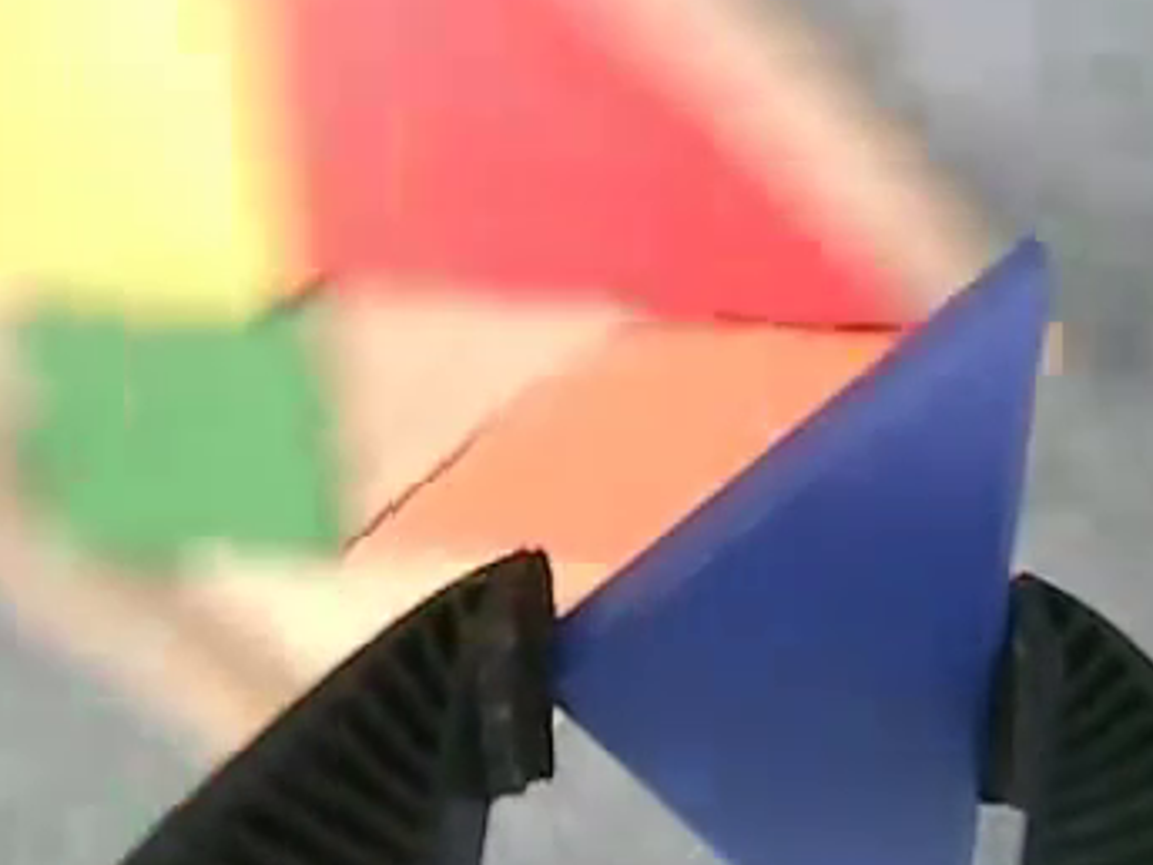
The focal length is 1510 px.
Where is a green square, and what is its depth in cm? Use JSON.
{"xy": [172, 440], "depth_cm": 17.7}
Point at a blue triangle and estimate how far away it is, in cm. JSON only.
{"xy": [785, 668], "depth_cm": 12.4}
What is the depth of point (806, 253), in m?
0.166
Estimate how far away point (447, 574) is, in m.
0.185
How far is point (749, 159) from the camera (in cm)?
16.1
